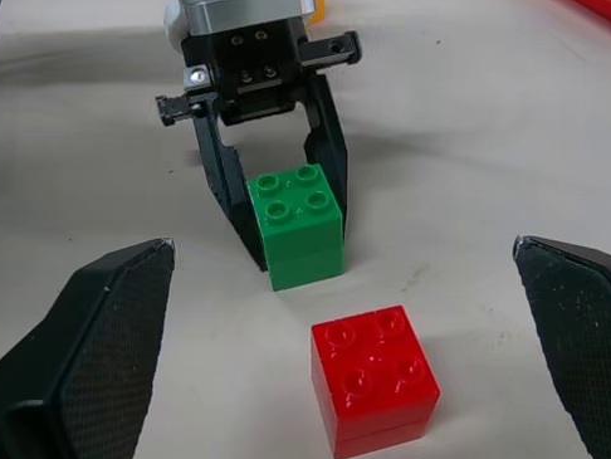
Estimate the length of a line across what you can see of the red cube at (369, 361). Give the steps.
Actual span ≈ 4.5 cm
Edges: (357, 315), (392, 445)
Span in the image = sqrt((392 - 357)^2 + (445 - 315)^2) = 135 px
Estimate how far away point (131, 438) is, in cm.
7.5
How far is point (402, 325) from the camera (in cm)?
15.9
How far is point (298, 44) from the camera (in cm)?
21.7
